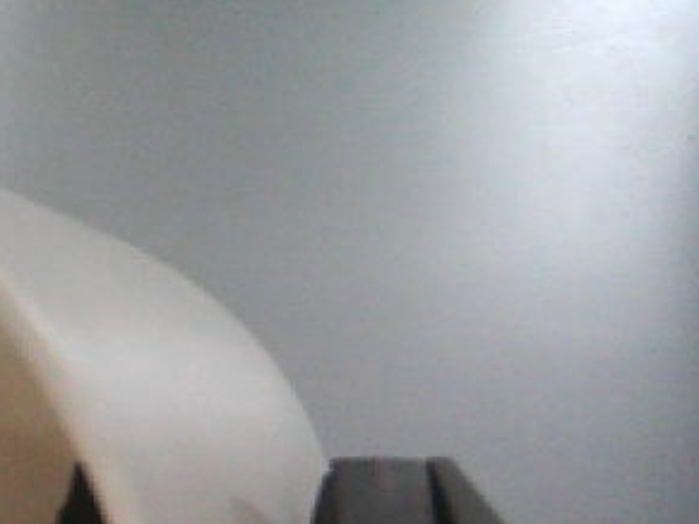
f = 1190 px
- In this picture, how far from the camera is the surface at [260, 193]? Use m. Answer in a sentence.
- The depth of the surface at [260, 193] is 1.50 meters.
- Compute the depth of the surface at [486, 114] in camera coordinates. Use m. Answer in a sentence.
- From the viewpoint of this photo, the surface at [486, 114] is 1.57 meters away.
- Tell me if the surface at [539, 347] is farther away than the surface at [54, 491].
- yes
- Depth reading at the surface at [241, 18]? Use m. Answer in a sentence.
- From the viewpoint of this photo, the surface at [241, 18] is 1.72 meters away.
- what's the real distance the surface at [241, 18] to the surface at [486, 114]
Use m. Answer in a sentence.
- In the real scene, the surface at [241, 18] and the surface at [486, 114] are separated by 0.40 meters, point to point.
